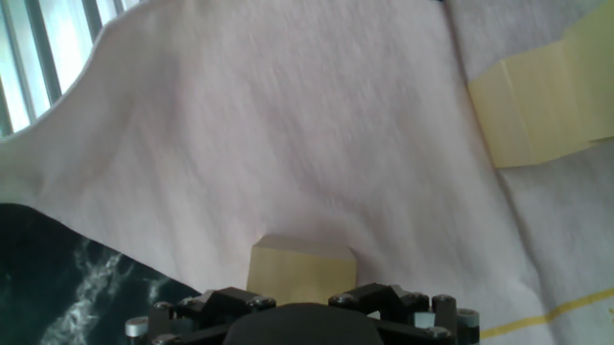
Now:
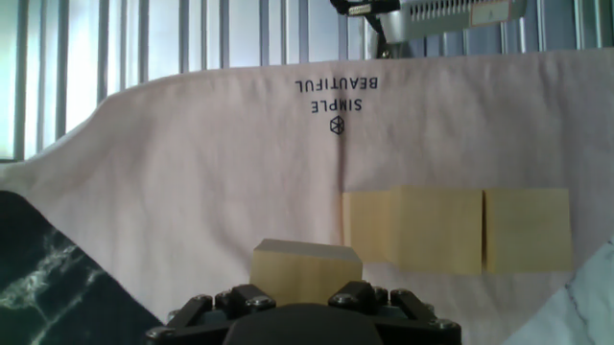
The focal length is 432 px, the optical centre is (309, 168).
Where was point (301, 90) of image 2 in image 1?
out of view
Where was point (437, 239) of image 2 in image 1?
out of view
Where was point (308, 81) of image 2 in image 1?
out of view
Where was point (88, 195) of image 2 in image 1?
[118, 181]
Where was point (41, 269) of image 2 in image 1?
[83, 298]
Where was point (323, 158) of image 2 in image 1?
[428, 44]
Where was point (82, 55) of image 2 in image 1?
out of view
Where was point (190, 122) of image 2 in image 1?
[228, 44]
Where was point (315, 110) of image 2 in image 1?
out of view
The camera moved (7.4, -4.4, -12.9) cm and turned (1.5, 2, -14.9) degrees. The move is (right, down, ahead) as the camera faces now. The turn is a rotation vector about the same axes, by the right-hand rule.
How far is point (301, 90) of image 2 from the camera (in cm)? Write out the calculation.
In image 1: out of view, so can't triangulate
Estimated depth ≈ 43.1 cm
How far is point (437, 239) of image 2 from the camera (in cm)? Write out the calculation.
In image 1: out of view, so can't triangulate
Estimated depth ≈ 31.1 cm
